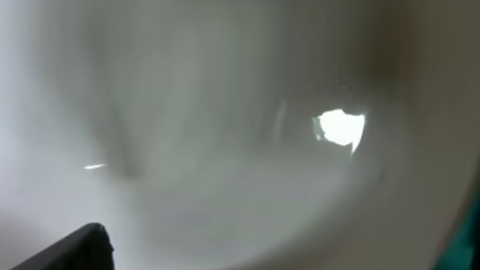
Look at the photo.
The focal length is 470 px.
1. aim check on the plate at <197, 40>, tolerance 2 centimetres
(yes/no)
no
2. Estimate the distance from the camera to the plate at <197, 40>. Answer in centimeters.
9.9 centimetres
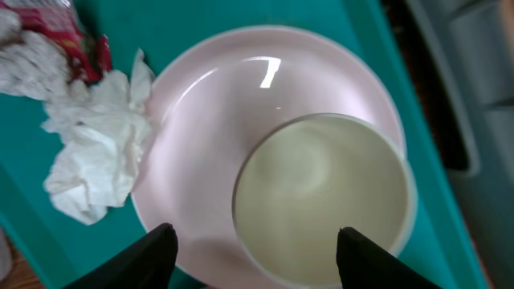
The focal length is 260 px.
3. aim check on the plate at <208, 104>, tolerance 2 centimetres
(yes/no)
no
4. Estimate the distance from the camera to the plate at <208, 104>. Answer in centimeters.
18.5 centimetres
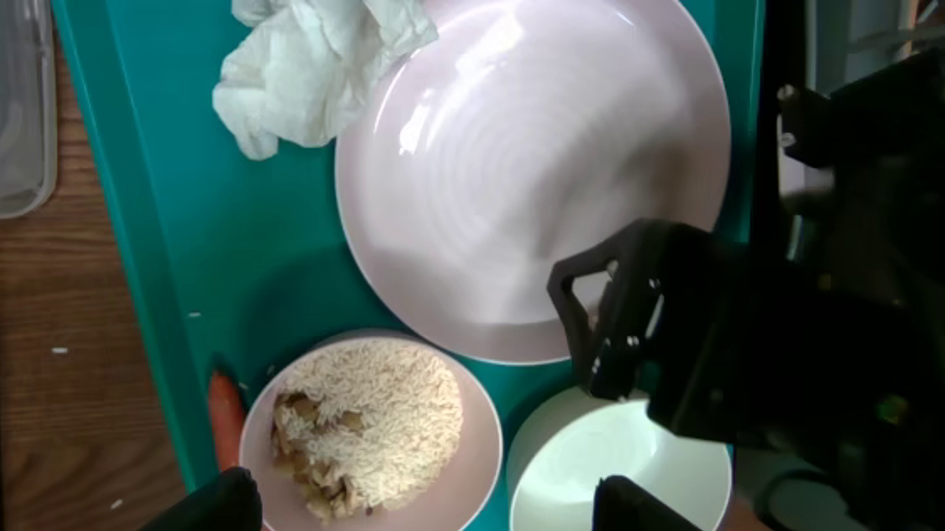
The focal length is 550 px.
5. Estimate the distance from the camera to the carrot at <231, 419>. Answer in centimeters.
26.6 centimetres
